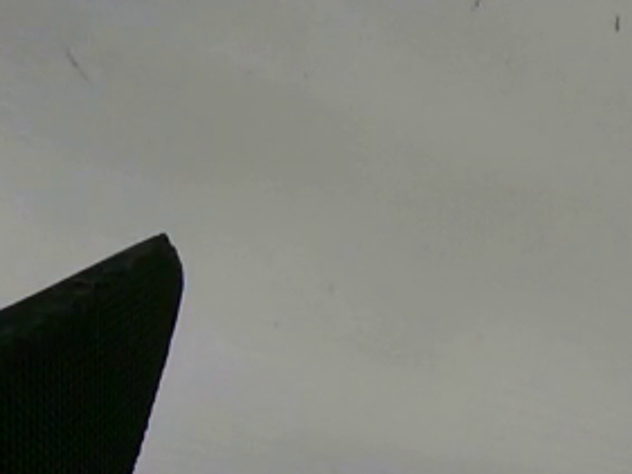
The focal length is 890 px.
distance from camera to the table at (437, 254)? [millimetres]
About 333 millimetres.

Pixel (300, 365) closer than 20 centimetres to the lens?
no

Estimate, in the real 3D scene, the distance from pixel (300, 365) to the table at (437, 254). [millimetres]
roughly 65 millimetres

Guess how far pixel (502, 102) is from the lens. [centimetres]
Roughly 35 centimetres from the viewpoint.

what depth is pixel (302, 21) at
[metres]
0.33 metres or so.

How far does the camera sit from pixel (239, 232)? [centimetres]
Approximately 31 centimetres.

